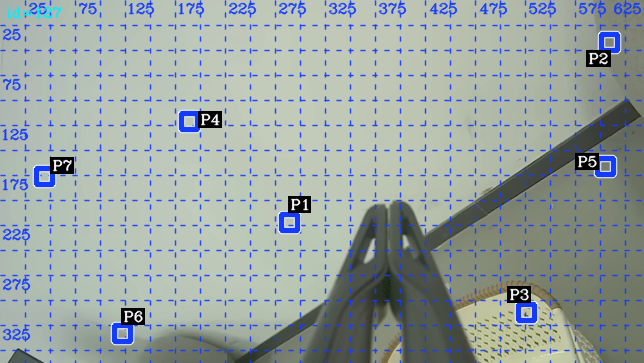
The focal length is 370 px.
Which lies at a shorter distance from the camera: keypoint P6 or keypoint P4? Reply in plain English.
Should be keypoint P4.
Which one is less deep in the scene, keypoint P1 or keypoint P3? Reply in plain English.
Keypoint P3 sits closer.
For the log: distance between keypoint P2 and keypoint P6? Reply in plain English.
Straight line: 138.8 cm.
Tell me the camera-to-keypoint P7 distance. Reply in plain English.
Depth: 77.7 cm.
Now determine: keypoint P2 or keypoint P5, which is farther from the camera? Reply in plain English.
Keypoint P5 is further.
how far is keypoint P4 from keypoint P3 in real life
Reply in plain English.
They're about 58.2 cm apart.
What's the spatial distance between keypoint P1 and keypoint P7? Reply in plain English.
Around 48.0 cm.
